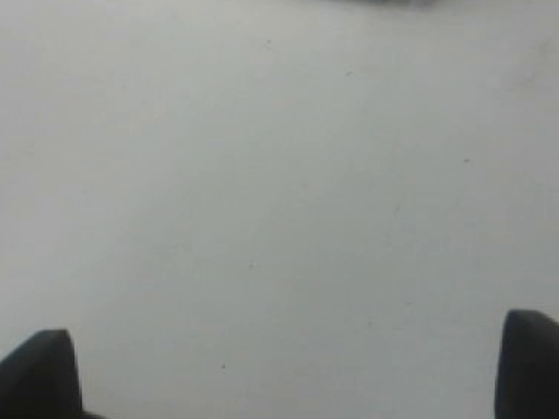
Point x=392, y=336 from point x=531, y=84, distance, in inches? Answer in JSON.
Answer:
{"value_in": 7.7}
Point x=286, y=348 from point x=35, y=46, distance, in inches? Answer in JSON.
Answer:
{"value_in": 11.6}
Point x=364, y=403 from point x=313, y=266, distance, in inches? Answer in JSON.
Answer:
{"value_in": 3.2}
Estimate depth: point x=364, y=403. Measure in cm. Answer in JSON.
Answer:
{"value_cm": 39.5}
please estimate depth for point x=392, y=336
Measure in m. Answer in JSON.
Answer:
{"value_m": 0.411}
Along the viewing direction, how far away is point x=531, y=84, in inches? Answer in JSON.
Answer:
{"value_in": 19.0}
